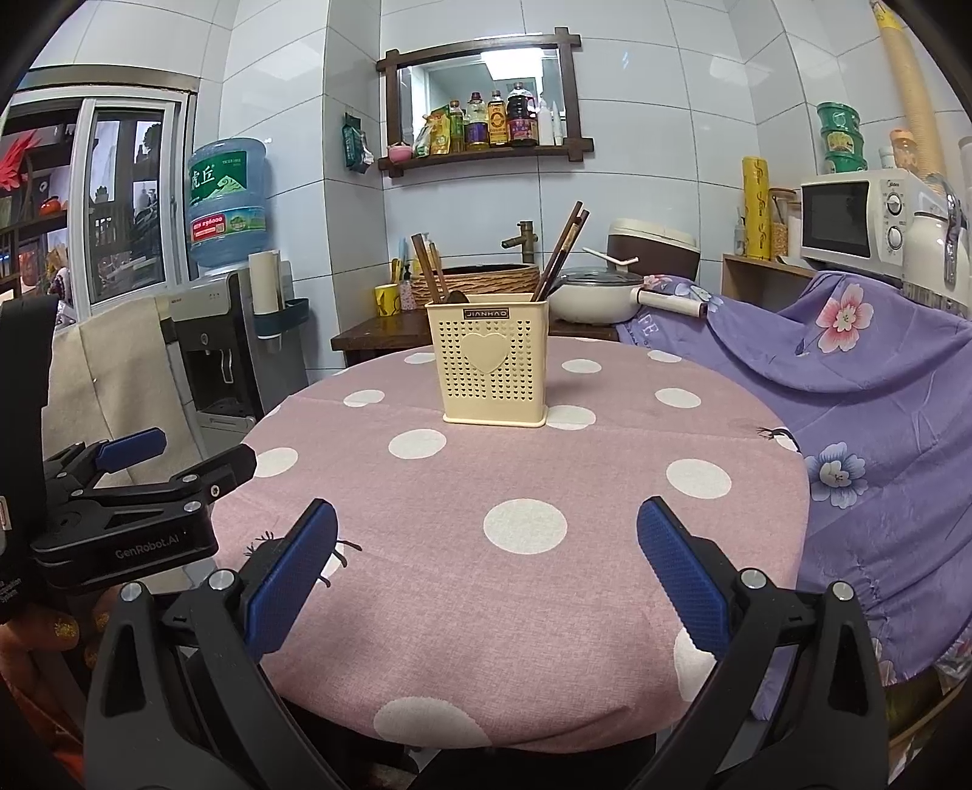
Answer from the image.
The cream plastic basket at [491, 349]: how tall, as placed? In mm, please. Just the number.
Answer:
152
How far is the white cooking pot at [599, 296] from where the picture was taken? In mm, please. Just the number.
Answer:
861
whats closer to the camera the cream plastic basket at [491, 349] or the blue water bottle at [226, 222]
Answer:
cream plastic basket
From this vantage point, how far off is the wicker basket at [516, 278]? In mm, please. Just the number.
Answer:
961
